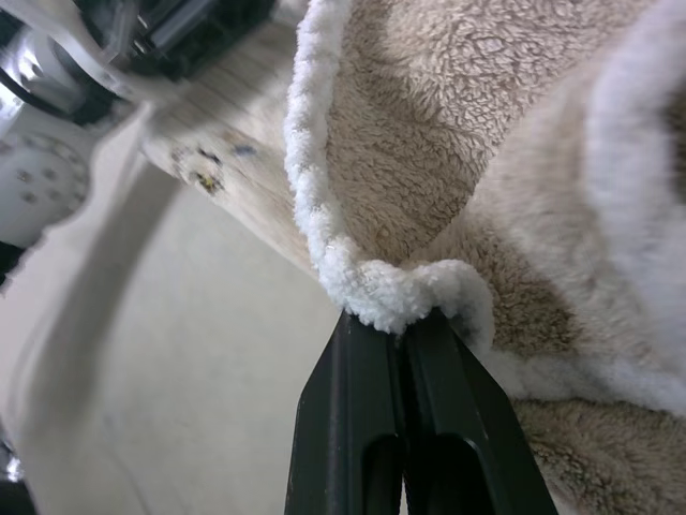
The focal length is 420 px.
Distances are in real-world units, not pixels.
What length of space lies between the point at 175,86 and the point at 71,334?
18.8 cm

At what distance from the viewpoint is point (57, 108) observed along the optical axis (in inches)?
8.49

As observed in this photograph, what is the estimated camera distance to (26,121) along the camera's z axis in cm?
21.3

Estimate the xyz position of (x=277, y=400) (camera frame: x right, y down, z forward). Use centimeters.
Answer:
(-2.5, 5.8, 17.3)

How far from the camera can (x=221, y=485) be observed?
17.6 centimetres

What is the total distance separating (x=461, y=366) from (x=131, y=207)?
0.281 m

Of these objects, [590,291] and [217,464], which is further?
[217,464]

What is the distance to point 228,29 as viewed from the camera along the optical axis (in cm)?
15.1

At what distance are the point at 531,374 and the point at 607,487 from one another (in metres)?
0.022

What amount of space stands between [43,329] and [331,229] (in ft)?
1.025

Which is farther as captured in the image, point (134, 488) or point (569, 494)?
point (134, 488)

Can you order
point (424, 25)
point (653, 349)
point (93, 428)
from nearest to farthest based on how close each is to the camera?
point (653, 349) → point (424, 25) → point (93, 428)

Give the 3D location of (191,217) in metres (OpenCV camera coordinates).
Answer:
(-0.084, -0.023, 0.244)

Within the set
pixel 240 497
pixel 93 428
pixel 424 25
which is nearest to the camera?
pixel 424 25

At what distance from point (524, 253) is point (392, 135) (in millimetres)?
43

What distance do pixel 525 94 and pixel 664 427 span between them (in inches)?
2.67

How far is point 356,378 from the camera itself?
0.062 m

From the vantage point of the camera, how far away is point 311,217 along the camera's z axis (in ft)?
0.267

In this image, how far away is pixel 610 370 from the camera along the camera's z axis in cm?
7.4

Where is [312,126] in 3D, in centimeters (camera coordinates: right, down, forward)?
(-0.6, -3.0, 9.7)

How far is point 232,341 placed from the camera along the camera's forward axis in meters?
0.197

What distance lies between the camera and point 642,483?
0.235 ft

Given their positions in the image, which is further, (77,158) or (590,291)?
(77,158)
